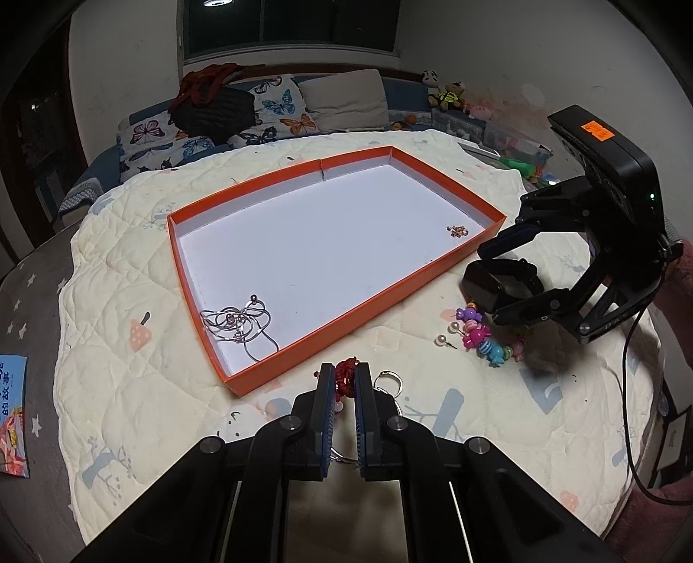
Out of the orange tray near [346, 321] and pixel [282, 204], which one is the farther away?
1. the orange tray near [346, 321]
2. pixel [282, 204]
2

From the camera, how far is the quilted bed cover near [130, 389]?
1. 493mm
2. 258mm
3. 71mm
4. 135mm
4

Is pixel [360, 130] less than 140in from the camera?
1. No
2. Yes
2

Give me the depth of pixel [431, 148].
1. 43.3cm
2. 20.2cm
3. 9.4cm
1

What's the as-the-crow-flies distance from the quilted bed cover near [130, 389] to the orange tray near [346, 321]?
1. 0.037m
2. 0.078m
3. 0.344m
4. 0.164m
4

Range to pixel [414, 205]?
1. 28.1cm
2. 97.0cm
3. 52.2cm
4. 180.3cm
1

